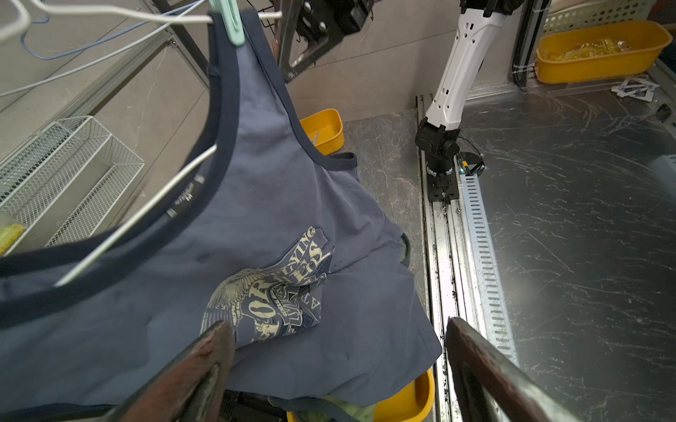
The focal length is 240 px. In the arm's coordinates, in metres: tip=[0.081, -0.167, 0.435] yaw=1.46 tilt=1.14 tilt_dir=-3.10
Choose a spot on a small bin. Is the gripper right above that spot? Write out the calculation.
Small bin: pixel (419, 396)
Where the gripper would land: (408, 376)
Error right in the image ≈ 0.008 m
Error up in the image ≈ -0.022 m
Image right, in the arm's axes = (cos(yaw), sin(yaw)) = (cos(1.46), sin(1.46)) = (0.111, 0.994)
Image up, in the arm's axes = (-sin(yaw), cos(yaw)) = (-0.994, 0.111)
Move = error right × image right + error up × image up = 0.008 × (0.111, 0.994) + (-0.022) × (-0.994, 0.111) = (0.023, 0.006) m
Target = tip + move = (0.081, -0.167) + (0.023, 0.006) = (0.104, -0.161) m
Length of the move = √(0.023² + 0.006²) = 0.024 m
Lined up (within 0.02 m)? 0.024 ≥ 0.02, so no
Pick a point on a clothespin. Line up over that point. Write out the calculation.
Clothespin: pixel (233, 21)
Where the gripper would land: (408, 376)
Error right in the image ≈ -0.067 m
Error up in the image ≈ 0.208 m
Image right, in the arm's axes = (cos(yaw), sin(yaw)) = (cos(1.46), sin(1.46)) = (0.111, 0.994)
Image up, in the arm's axes = (-sin(yaw), cos(yaw)) = (-0.994, 0.111)
Move = error right × image right + error up × image up = -0.067 × (0.111, 0.994) + 0.208 × (-0.994, 0.111) = (-0.214, -0.044) m
Target = tip + move = (0.081, -0.167) + (-0.214, -0.044) = (-0.133, -0.211) m
Length of the move = √((-0.214)² + (-0.044)²) = 0.218 m
Already lined up (within 0.02 m)? 0.218 ≥ 0.02, so no
